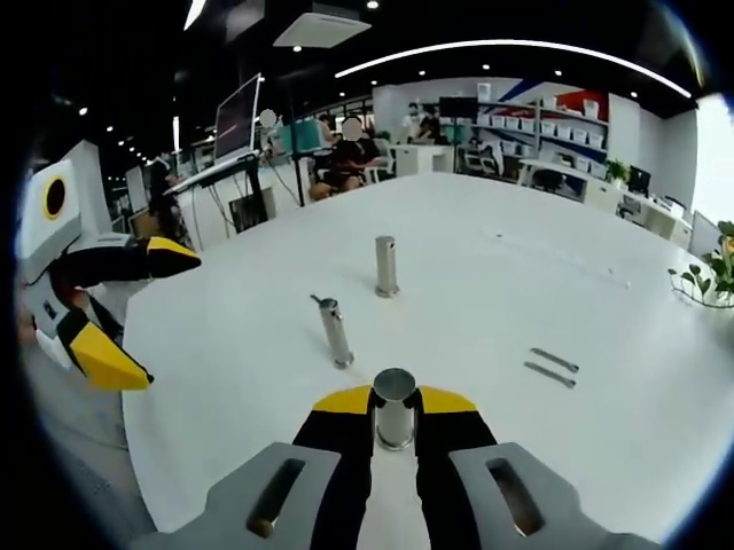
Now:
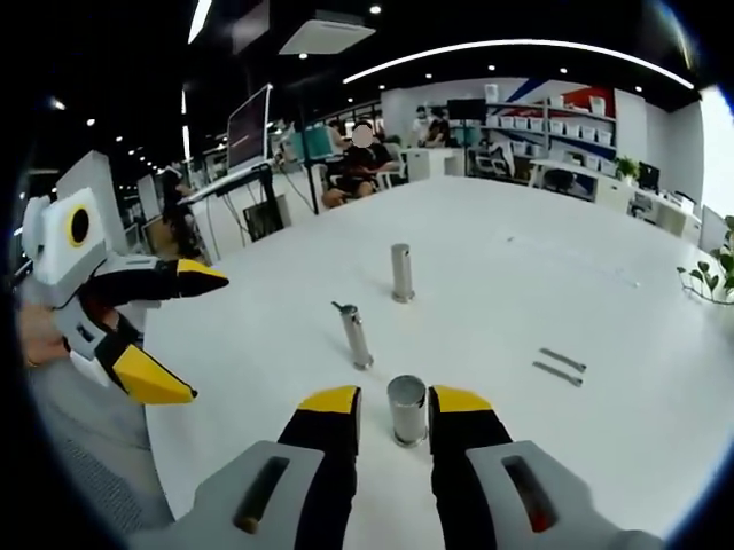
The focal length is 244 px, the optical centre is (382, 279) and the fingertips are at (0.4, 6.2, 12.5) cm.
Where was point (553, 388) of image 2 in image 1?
[545, 389]
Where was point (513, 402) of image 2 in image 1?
[500, 403]
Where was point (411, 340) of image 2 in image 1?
[394, 337]
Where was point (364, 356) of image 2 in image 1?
[344, 354]
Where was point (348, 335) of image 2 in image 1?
[326, 330]
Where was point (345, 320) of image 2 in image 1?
[324, 314]
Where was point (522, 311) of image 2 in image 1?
[511, 309]
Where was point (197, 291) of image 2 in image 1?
[169, 272]
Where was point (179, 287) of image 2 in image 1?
[150, 267]
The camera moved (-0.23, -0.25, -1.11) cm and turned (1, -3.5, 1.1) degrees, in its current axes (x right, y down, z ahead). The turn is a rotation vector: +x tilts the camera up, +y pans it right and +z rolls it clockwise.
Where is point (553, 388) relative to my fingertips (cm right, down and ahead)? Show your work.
Match in image 1: (545, 389)
Lens distortion: too large to triangulate
Depth by eye ≈ 15.1 cm
Right of the camera ≈ 14.3 cm
Down from the camera ≈ 9.1 cm
From the fingertips = (right, down, depth) - fingertips = (14.3, 9.1, 15.1) - (0.4, 6.2, 12.5) = (13.9, 2.9, 2.6) cm
Would the fingertips close on that exact spot? no
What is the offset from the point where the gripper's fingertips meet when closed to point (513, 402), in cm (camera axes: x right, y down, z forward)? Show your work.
Match in image 1: (500, 403)
Lens distortion: too large to triangulate
Depth by eye ≈ 15.1 cm
Right of the camera ≈ 10.2 cm
Down from the camera ≈ 9.6 cm
From the fingertips = (right, down, depth) - fingertips = (10.2, 9.6, 15.1) - (0.4, 6.2, 12.5) = (9.8, 3.4, 2.6) cm
Would the fingertips close on that exact spot? no
